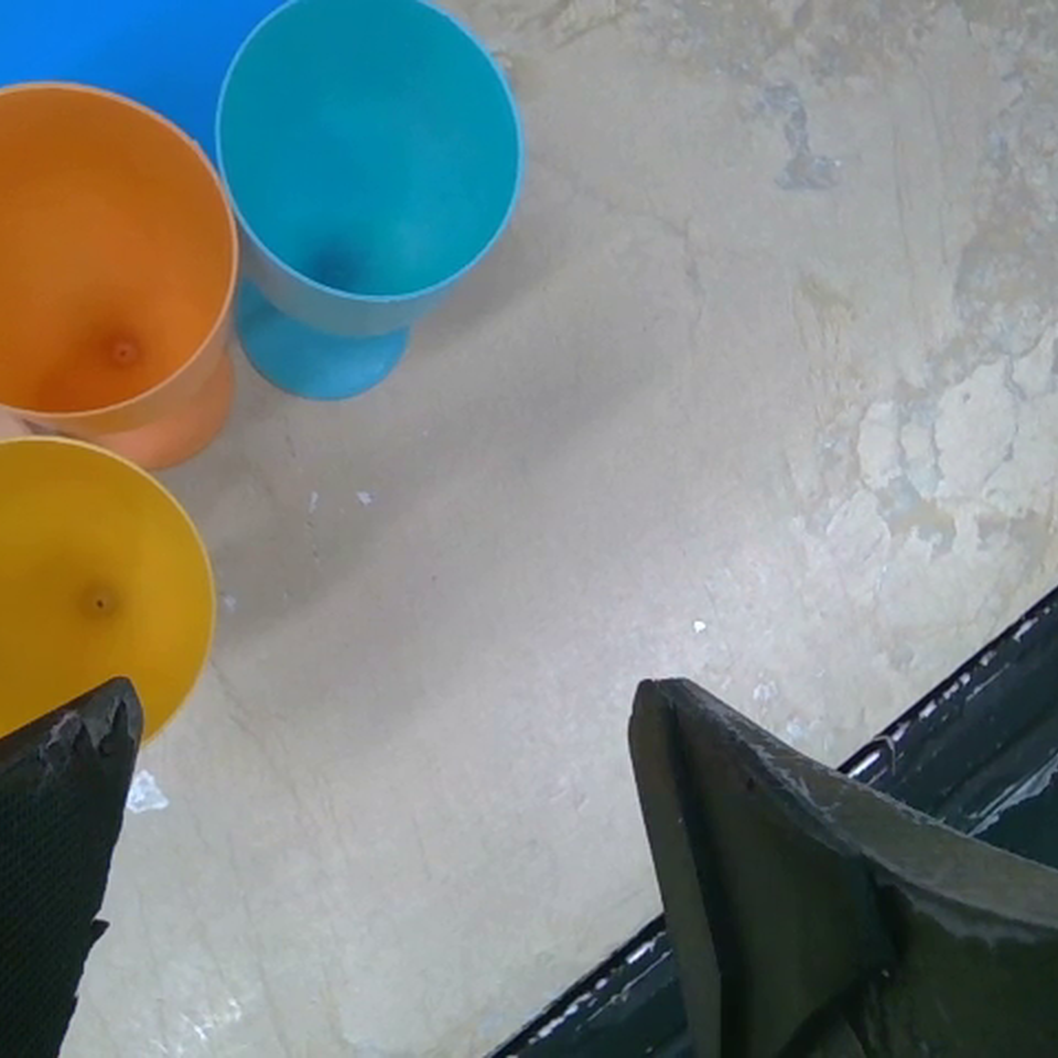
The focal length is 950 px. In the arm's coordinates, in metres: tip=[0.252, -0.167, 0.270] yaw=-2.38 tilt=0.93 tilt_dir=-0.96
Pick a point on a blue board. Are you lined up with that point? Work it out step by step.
Blue board: at (146, 49)
Spot straight below the gripper: (312, 647)
Offset right in the image ≈ -0.074 m
Offset up in the image ≈ 0.246 m
Image right, in the arm's axes = (cos(yaw), sin(yaw)) = (cos(-2.38), sin(-2.38)) = (-0.724, -0.690)
Image up, in the arm's axes = (-sin(yaw), cos(yaw)) = (0.690, -0.724)
Move = offset right × image right + offset up × image up = -0.074 × (-0.724, -0.690) + 0.246 × (0.690, -0.724) = (0.223, -0.127) m
Goal = tip + move = (0.252, -0.167) + (0.223, -0.127) = (0.475, -0.294) m
Distance to move = √(0.223² + (-0.127)²) = 0.257 m
Lined up (within 0.02 m)? 0.257 ≥ 0.02, so no
